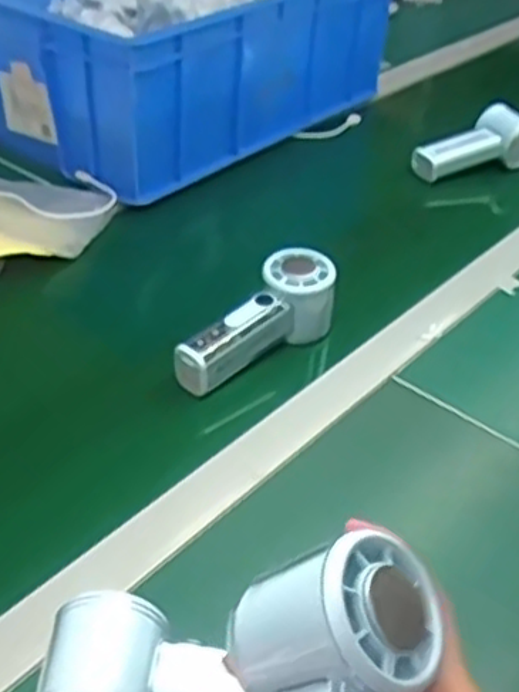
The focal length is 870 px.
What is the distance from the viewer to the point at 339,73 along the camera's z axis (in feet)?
3.511

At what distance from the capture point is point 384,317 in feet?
4.184

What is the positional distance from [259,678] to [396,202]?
962 millimetres

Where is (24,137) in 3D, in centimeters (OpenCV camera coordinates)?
(-25.4, -22.7, 96.9)

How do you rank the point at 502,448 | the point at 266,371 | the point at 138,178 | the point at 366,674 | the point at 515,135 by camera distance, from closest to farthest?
the point at 366,674
the point at 502,448
the point at 266,371
the point at 138,178
the point at 515,135

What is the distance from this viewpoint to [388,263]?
4.027ft

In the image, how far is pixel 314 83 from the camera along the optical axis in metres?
1.053

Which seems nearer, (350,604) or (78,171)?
(350,604)

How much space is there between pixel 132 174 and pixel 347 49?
1.133 feet

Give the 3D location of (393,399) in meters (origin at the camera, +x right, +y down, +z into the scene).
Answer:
(0.102, 0.041, 0.658)

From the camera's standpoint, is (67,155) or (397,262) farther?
(397,262)

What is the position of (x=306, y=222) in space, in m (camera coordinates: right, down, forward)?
(0.063, -0.164, 1.156)

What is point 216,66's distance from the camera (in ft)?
2.990

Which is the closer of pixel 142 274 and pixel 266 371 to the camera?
pixel 266 371

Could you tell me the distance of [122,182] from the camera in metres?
0.882

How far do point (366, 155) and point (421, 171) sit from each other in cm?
15.8

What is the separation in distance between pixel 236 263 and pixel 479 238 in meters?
0.321

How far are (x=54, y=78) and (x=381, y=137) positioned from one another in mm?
483

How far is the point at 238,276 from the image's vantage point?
42.20 inches

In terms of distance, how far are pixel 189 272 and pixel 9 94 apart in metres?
0.266

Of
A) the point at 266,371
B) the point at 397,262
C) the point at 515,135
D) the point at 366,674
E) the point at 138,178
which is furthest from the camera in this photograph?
the point at 397,262

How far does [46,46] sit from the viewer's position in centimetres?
85.1

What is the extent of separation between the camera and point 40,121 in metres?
0.921
